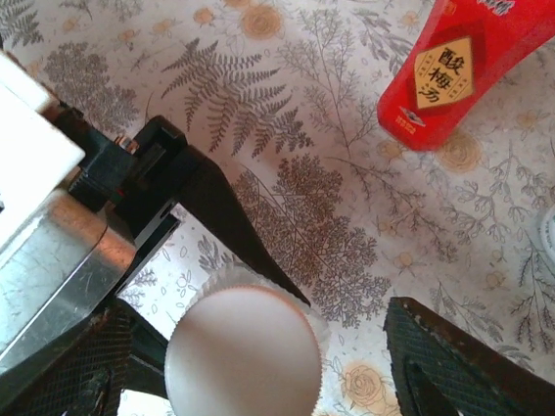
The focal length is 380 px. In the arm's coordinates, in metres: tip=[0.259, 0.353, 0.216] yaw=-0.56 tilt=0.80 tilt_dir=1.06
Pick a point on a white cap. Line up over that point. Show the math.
White cap: at (241, 355)
Spot straight below the gripper: (258, 319)
Offset right in the image ≈ -0.005 m
Offset up in the image ≈ -0.009 m
Image right, in the arm's axes = (cos(yaw), sin(yaw)) = (cos(-0.56), sin(-0.56)) = (0.847, -0.531)
Image up, in the arm's axes = (-sin(yaw), cos(yaw)) = (0.531, 0.847)
Move = offset right · image right + offset up · image up = -0.005 · (0.847, -0.531) + (-0.009) · (0.531, 0.847) = (-0.009, -0.005) m
Target = tip + move = (0.259, 0.353) + (-0.009, -0.005) = (0.250, 0.348) m
Distance to move = √((-0.009)² + (-0.005)²) = 0.010 m
Already lined up (within 0.02 m)? 0.010 < 0.02, so yes
